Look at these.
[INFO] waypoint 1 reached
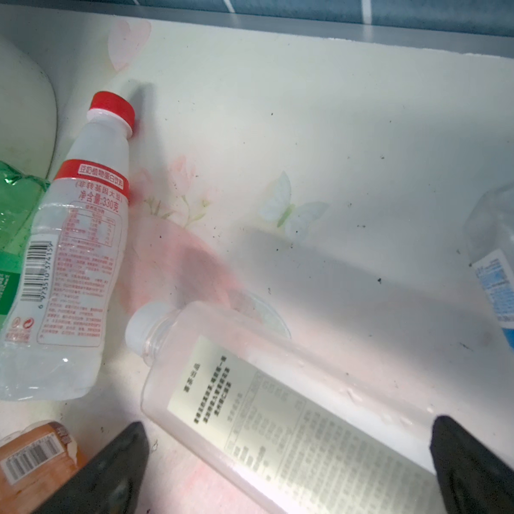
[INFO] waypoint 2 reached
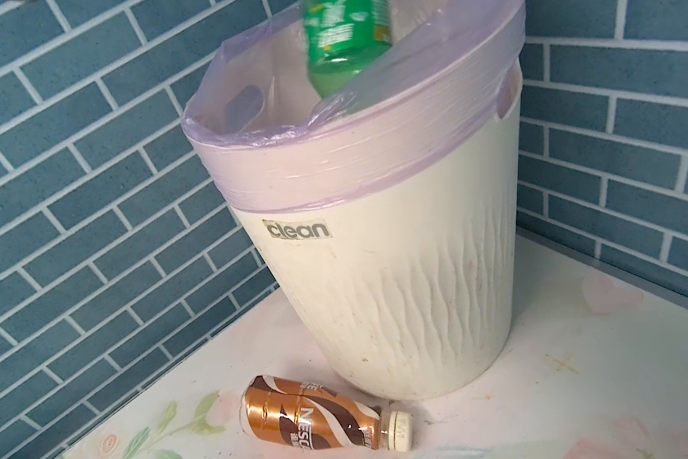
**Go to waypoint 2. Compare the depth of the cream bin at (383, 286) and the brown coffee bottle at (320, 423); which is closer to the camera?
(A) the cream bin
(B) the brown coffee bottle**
A

